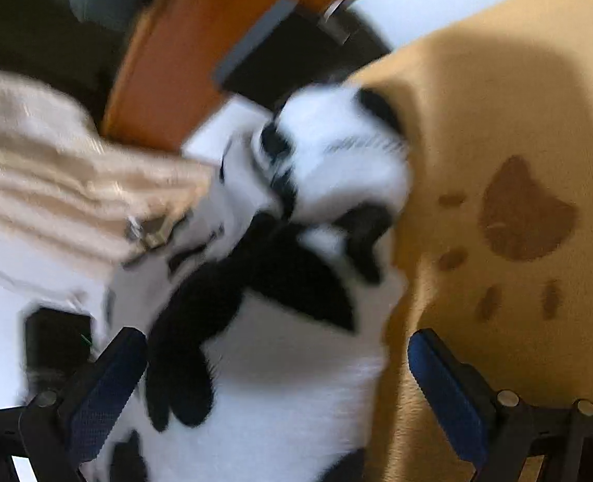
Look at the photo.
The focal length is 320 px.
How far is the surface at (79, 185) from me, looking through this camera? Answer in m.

0.394 meters

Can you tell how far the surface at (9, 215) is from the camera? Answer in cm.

65.4 centimeters

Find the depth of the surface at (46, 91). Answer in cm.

32.2 centimeters

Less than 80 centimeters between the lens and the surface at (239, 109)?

yes

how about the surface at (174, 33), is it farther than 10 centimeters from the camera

yes

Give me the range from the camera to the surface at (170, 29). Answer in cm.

23.4 centimeters

